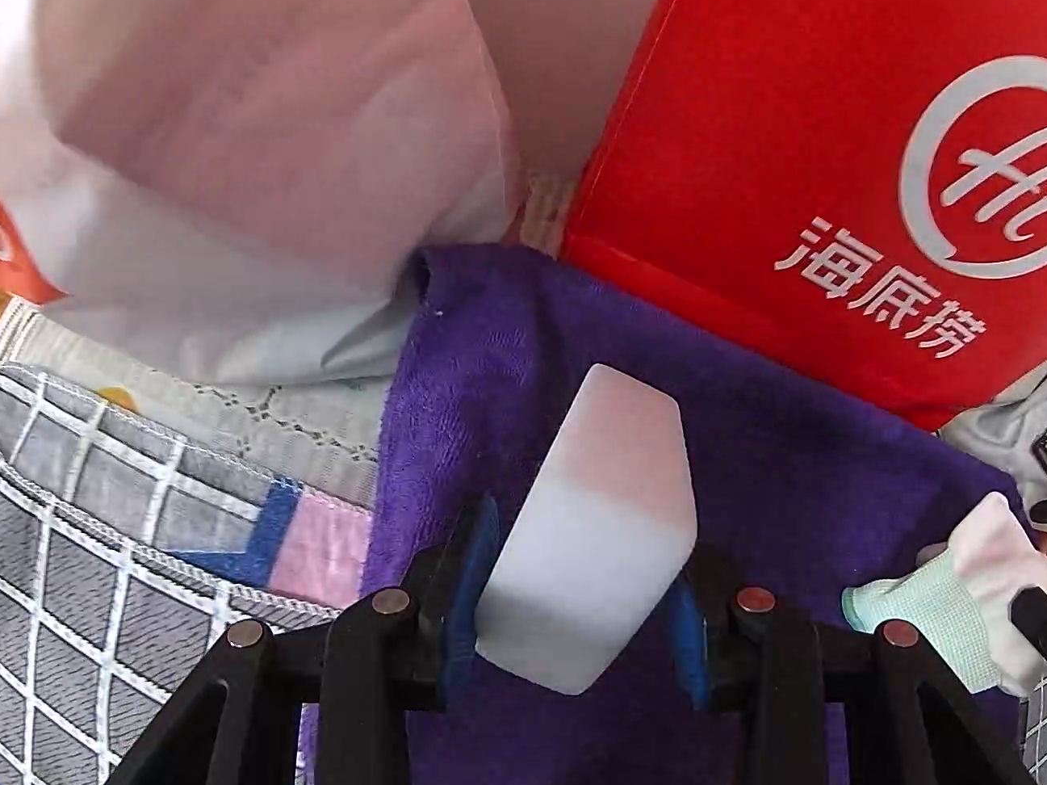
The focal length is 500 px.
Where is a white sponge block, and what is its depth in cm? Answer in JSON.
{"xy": [603, 535], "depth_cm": 8.0}
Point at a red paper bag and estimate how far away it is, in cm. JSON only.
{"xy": [917, 116], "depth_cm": 9.4}
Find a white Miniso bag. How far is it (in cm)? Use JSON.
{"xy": [217, 84], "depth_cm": 5.3}
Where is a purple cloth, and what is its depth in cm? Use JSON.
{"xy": [822, 492], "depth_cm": 20.5}
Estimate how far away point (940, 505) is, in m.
0.22
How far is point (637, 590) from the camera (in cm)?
8.1
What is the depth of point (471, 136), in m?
0.13
